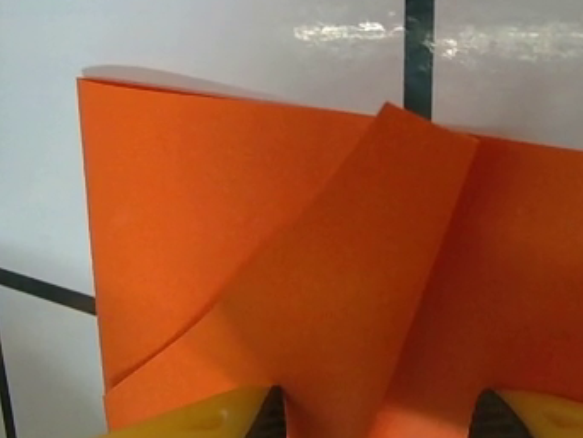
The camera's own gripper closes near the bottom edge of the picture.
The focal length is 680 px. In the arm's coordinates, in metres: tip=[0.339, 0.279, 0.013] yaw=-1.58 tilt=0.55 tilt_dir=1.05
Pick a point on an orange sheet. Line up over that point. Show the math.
Orange sheet: at (387, 265)
Where the gripper would land: (402, 403)
Gap right in the picture: about -0.001 m
Gap up in the picture: about 0.021 m
Picture right, in the arm's axes = (cos(yaw), sin(yaw)) = (cos(-1.58), sin(-1.58)) = (-0.009, -1.000)
Picture up, in the arm's axes = (-sin(yaw), cos(yaw)) = (1.000, -0.009)
Move = gap right * picture right + gap up * picture up = -0.001 * (-0.009, -1.000) + 0.021 * (1.000, -0.009) = (0.021, 0.001) m
New position = tip + move = (0.339, 0.279) + (0.021, 0.001) = (0.360, 0.280) m
Length of the move = sqrt(0.021^2 + 0.001^2) = 0.021 m
Lined up before moving (within 0.02 m)? 0.021 >= 0.02, so no
